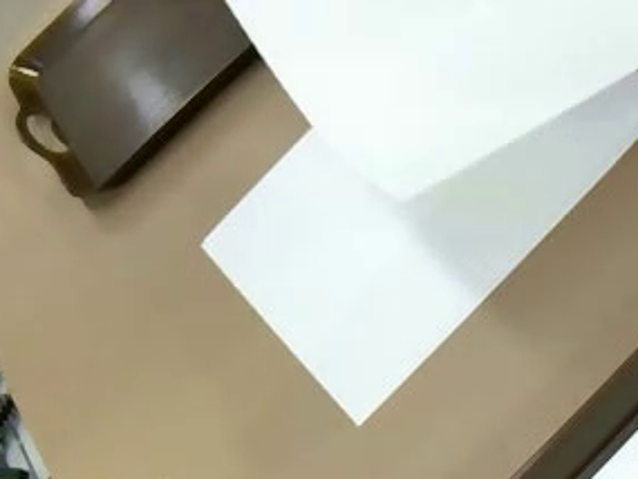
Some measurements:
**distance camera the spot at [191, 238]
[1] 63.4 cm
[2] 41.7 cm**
[1] 63.4 cm

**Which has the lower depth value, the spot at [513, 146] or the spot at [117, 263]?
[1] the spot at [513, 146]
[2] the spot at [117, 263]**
[1] the spot at [513, 146]

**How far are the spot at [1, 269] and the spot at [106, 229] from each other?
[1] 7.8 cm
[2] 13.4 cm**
[2] 13.4 cm

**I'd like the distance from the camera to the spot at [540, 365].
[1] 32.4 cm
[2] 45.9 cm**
[2] 45.9 cm

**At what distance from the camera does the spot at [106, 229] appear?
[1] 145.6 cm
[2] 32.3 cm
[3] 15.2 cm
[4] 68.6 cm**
[4] 68.6 cm

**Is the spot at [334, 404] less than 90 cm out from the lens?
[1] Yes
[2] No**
[1] Yes

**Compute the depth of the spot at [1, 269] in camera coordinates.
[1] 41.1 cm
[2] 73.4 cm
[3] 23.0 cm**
[2] 73.4 cm

